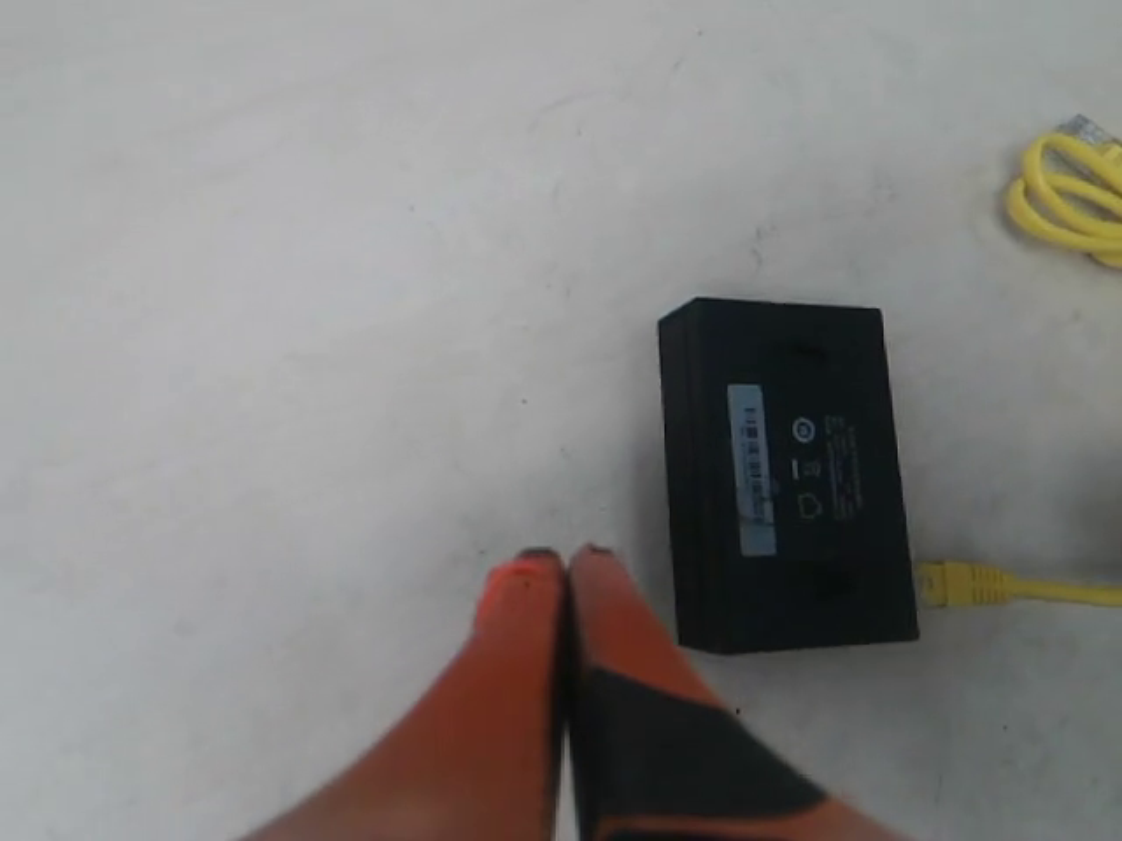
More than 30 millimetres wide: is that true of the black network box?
yes
